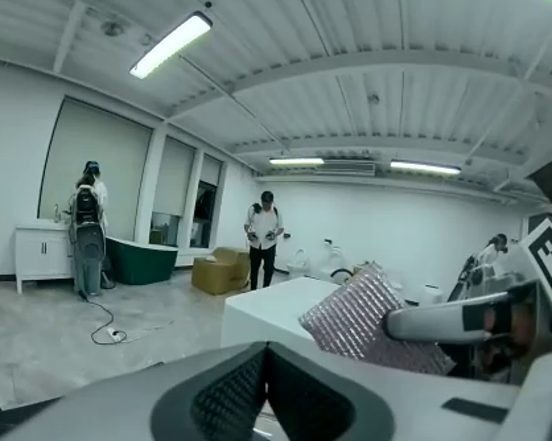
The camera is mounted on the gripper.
Q: Depth comparison between pixel (266, 111) and pixel (188, 144): which is farther?
A: pixel (188, 144)
Q: For this image, determine the depth of pixel (362, 207).
A: 14.4 feet
Q: In this picture, how far from the camera is pixel (138, 283)?
A: 7.8 feet
Q: Is pixel (124, 106) nearer to the point the photo was taken from than pixel (330, 233)?
A: yes
Q: So is pixel (243, 81) further from the camera than 6 feet, would you say?
A: yes
Q: Please determine how far apart pixel (188, 144) and pixel (124, 106) are.
A: 4.6 feet
